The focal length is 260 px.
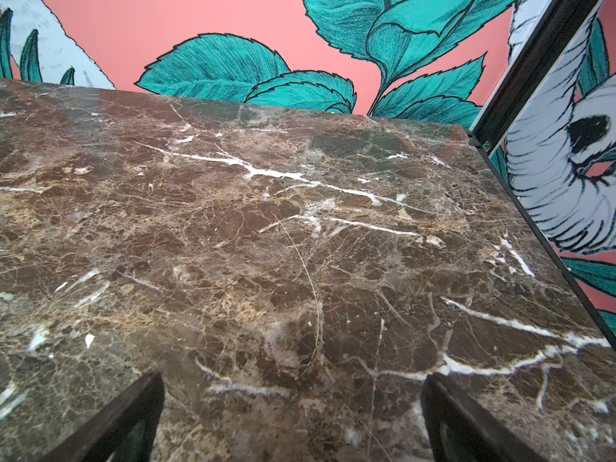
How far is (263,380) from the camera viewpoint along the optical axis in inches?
6.07

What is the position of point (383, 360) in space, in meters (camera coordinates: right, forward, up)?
(0.049, 0.171, -0.080)

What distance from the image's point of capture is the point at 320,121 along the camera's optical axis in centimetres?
36.2

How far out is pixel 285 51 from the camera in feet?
1.21

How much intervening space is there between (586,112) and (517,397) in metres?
0.32

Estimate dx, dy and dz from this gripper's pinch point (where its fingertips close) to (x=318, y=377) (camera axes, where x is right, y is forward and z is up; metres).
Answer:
(0.013, 0.067, -0.032)

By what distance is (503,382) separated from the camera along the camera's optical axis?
0.569 feet

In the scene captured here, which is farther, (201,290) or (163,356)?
(201,290)

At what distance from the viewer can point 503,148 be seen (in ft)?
1.36

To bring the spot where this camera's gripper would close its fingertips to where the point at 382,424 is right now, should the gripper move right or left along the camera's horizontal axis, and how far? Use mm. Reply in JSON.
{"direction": "right", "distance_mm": 50}

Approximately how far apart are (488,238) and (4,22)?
650 mm

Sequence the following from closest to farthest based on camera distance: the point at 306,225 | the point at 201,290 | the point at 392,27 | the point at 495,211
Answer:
the point at 201,290 → the point at 306,225 → the point at 495,211 → the point at 392,27

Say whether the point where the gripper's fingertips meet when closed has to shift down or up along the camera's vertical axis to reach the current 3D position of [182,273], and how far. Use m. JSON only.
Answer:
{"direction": "up", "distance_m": 0.023}

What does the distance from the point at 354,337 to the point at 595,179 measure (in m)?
0.32

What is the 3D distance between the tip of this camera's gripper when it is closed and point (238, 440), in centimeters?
7.3

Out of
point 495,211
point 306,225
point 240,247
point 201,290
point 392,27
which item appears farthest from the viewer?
point 392,27

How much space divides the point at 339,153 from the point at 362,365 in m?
0.23

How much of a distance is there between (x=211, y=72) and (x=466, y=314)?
0.42 m

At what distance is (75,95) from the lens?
0.34m

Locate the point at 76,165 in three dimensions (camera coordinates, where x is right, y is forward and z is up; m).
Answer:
(-0.238, 0.252, 0.063)

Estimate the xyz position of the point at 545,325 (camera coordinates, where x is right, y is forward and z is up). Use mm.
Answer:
(178, 205, -66)

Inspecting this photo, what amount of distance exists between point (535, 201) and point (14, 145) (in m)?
0.62

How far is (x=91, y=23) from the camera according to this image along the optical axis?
341 millimetres

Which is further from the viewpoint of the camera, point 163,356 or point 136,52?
point 136,52

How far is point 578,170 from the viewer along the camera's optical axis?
31.1 cm

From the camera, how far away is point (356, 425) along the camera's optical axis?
0.481 feet
